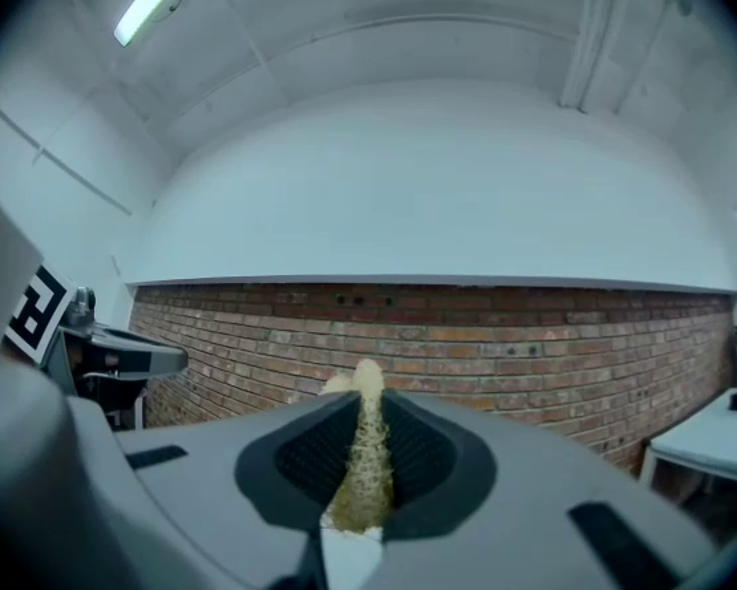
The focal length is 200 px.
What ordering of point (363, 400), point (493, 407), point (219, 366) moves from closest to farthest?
point (363, 400) < point (493, 407) < point (219, 366)

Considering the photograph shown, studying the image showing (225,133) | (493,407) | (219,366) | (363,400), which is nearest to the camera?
(363,400)

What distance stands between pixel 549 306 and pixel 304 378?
3.194 ft

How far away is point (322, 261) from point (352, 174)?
0.431 metres

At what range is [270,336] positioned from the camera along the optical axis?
0.814 m

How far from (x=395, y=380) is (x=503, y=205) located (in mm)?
747

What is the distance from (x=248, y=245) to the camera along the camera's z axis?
32.22 inches

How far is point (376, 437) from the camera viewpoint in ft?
0.330

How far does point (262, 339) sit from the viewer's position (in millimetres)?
820

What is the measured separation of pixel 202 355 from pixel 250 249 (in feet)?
2.094

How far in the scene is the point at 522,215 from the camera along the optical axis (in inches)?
23.01

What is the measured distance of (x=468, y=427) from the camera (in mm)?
64

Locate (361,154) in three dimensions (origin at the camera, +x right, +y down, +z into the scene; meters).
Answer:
(-0.035, -0.665, 0.832)

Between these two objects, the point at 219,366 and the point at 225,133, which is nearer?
the point at 219,366

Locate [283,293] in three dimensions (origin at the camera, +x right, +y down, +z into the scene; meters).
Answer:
(-0.382, -0.008, 0.864)

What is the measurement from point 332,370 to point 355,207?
0.624 m

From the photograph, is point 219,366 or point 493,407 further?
point 219,366

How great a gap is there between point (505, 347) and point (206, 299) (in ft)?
4.798

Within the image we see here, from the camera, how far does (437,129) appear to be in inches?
31.19

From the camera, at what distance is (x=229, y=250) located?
84.5 centimetres

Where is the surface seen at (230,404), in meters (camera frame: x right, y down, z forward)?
(-0.636, 0.506, 0.759)

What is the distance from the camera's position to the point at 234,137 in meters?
1.318

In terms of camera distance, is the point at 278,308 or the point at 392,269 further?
the point at 278,308
